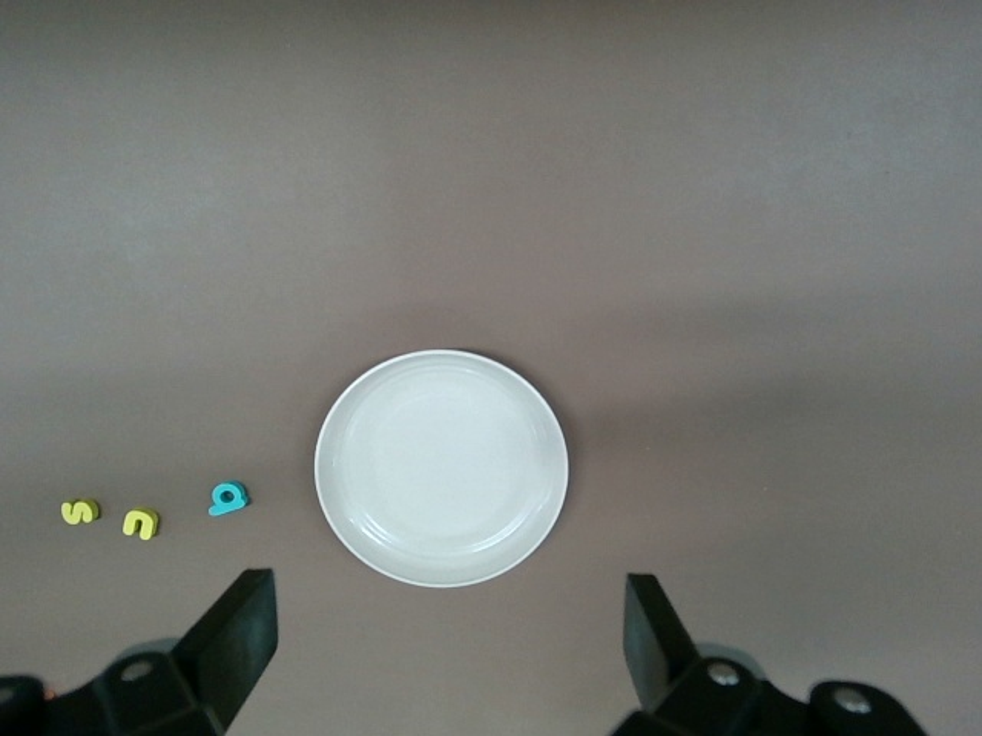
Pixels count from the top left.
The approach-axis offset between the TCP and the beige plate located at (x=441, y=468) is 320 millimetres.
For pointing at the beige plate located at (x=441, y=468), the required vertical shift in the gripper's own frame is down.
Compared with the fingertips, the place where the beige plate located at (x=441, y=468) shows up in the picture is higher.
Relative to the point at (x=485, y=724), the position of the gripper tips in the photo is higher.
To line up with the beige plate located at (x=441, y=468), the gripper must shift left.
